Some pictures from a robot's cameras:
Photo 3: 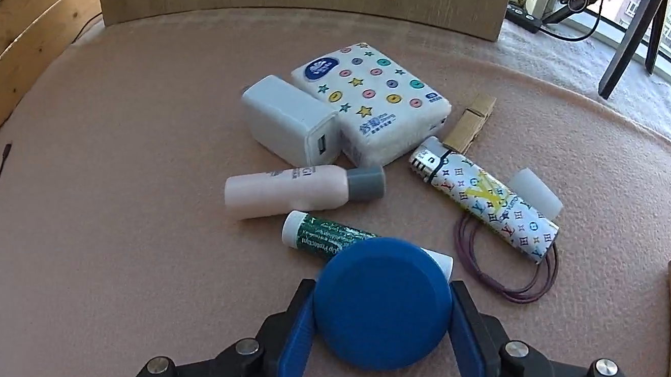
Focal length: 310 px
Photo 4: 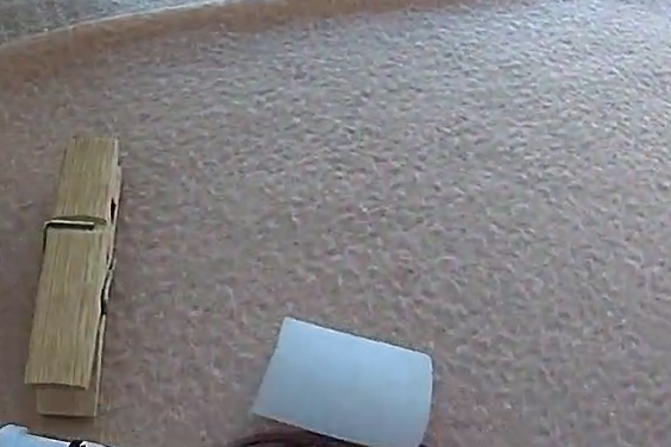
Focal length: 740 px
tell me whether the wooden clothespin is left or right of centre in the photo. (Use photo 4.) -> left
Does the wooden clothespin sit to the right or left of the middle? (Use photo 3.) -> right
